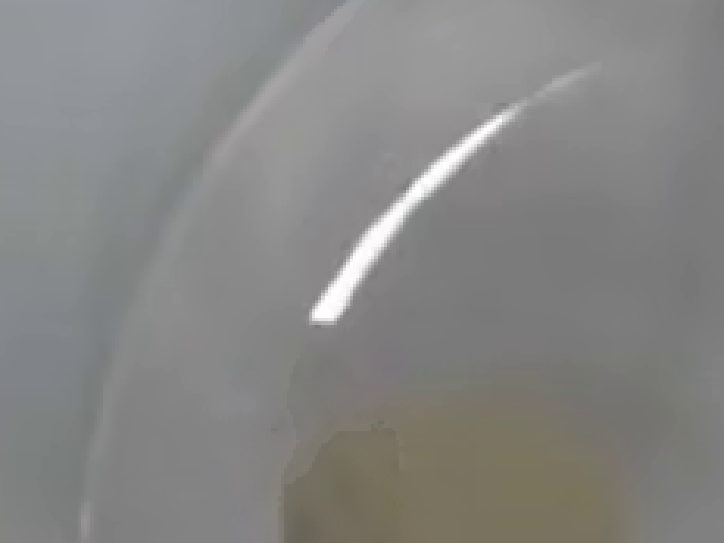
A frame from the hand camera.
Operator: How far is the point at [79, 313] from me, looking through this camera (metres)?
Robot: 0.235 m
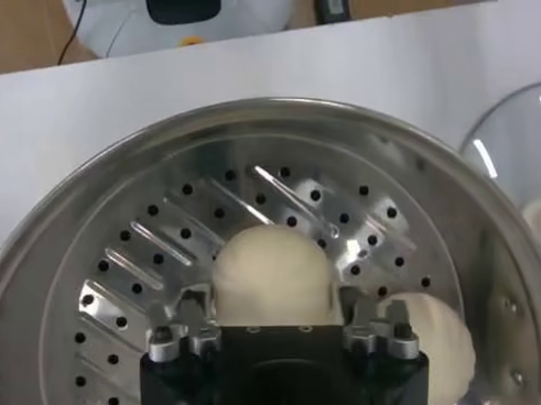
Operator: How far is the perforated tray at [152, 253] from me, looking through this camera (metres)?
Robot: 0.222 m
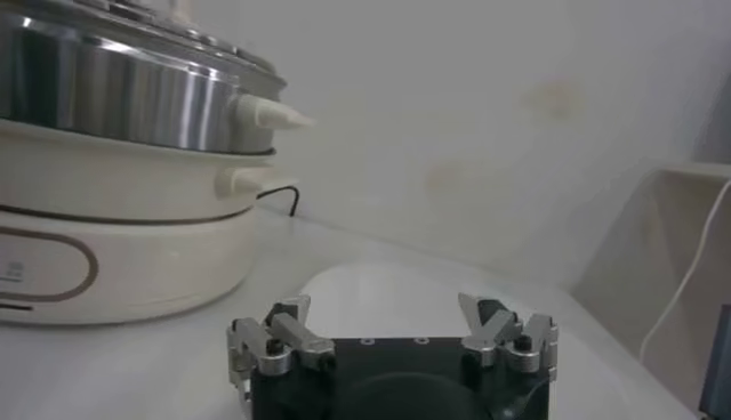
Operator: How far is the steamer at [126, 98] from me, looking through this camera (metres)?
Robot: 0.243 m
